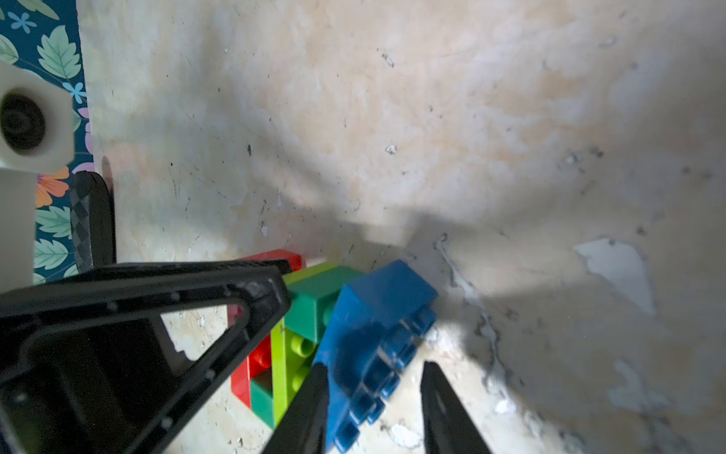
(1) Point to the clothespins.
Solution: I can't tell, because I don't see any clothespins.
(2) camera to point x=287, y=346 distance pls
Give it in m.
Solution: 0.120 m.
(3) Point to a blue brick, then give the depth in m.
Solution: x=377, y=313, 0.092 m
